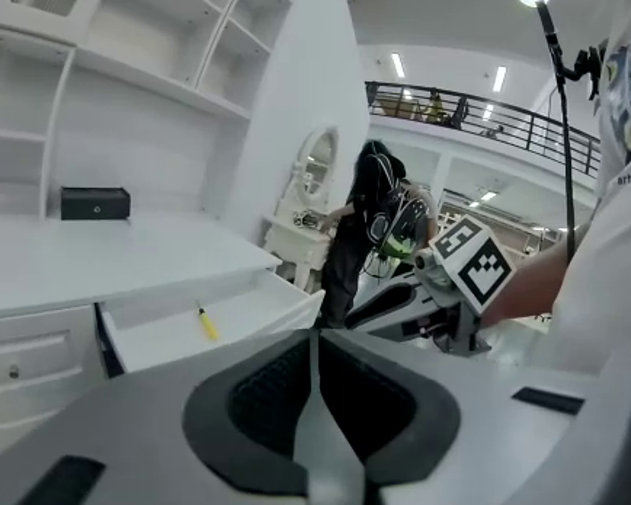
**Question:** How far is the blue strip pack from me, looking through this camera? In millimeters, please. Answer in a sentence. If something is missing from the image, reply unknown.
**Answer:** unknown

